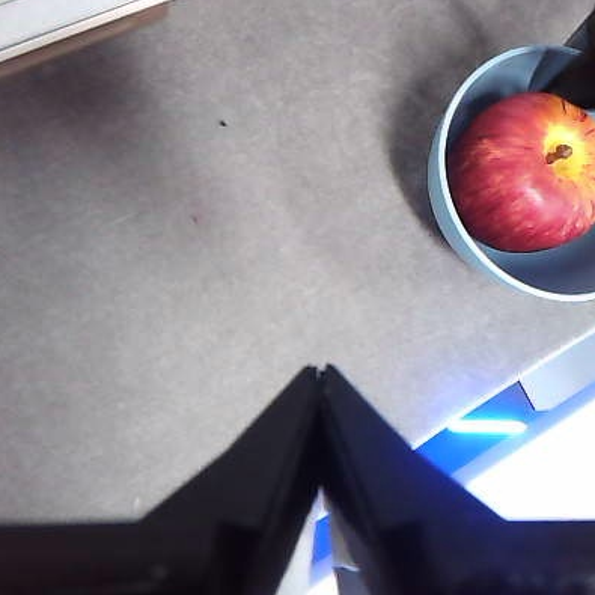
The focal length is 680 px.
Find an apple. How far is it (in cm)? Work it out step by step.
Pixel: (533, 161)
Endpoints: (502, 99), (560, 245)
Apparent size = sqrt((560 - 502)**2 + (245 - 99)**2) = 157 px
True size ~ 7.2 cm
Depth = focal length * true size / apparent size = 680 * 7.2 / 157 = 31.2 cm
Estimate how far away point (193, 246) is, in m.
0.323
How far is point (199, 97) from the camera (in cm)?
33.5
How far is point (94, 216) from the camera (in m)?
0.315
